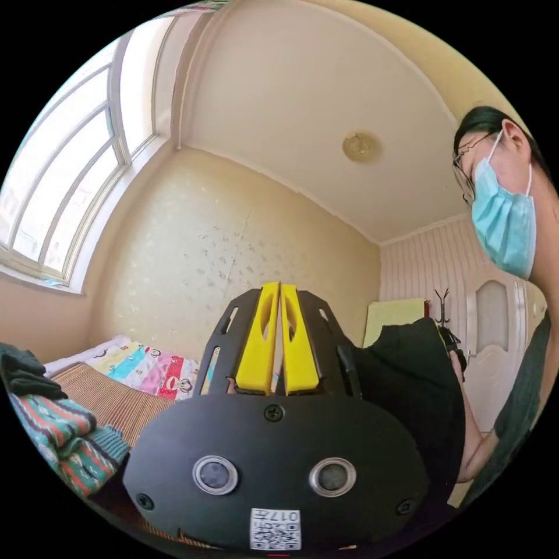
**How far off is the point at (176,370) from the point at (370,218)? Answer in m. A rough figure will do.**
3.3 metres.

**How far into the scene is the point at (339,238), counting from the camera? Answer in m. A rough figure will do.**
2.6 metres.

**what is distance between the point at (339,238) and the point at (290,213)
Answer in m. A rough figure will do.**
0.9 metres.

**Checking: how far is the point at (312,280) from the point at (329,261)? Answer in m. A rough figure will do.**
0.5 metres.

